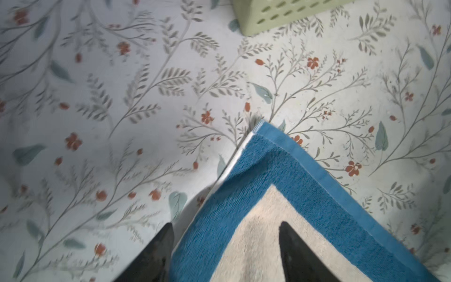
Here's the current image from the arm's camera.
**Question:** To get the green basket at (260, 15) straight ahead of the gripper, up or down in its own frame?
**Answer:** Up

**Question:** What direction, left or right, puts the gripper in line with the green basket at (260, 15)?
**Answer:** Right

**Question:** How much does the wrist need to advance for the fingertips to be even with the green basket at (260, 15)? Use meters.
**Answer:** ~0.124 meters

